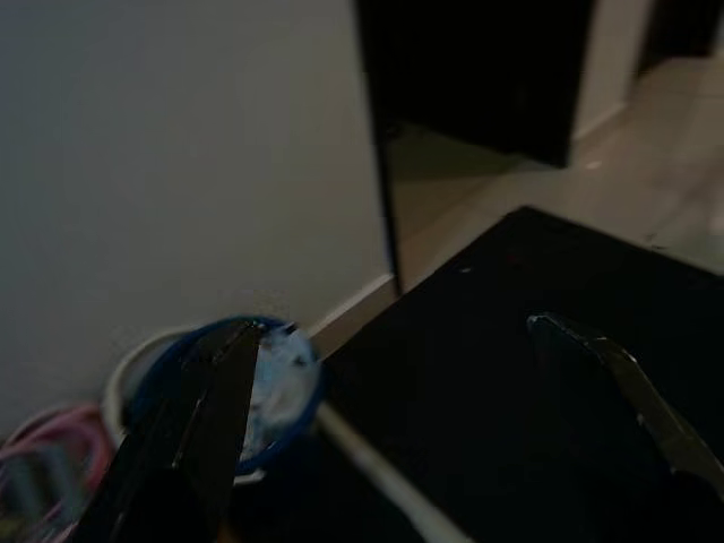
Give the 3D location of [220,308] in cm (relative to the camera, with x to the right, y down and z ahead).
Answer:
(-25.2, 6.7, 81.3)

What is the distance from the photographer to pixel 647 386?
7.6 cm

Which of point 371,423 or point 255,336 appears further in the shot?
point 371,423

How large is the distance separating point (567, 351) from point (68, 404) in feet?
2.59

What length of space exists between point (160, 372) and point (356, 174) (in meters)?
0.49

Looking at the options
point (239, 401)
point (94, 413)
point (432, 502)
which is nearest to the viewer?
point (239, 401)

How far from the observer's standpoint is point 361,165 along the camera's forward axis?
90.0 centimetres

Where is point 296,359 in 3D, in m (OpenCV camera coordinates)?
(-0.101, 0.135, 0.705)

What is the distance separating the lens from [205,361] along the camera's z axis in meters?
0.08

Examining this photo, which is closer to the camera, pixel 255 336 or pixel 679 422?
pixel 679 422

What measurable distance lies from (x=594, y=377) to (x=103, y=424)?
2.177ft

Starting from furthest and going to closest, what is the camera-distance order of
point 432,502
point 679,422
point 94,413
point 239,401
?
point 432,502 → point 94,413 → point 239,401 → point 679,422

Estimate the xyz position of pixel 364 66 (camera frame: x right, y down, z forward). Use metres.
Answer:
(0.002, -0.364, 0.824)

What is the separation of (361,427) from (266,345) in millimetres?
292

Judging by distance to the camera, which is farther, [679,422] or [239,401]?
[239,401]

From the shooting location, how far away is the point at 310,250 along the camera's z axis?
35.46 inches

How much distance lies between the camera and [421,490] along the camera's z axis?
2.673ft

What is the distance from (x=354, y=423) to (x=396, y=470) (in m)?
0.12

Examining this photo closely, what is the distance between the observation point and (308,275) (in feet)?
3.04

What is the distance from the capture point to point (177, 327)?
2.502 feet

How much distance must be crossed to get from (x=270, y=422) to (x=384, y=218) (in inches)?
19.96

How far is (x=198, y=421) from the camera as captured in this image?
0.235 feet

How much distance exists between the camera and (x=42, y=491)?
1.722 feet
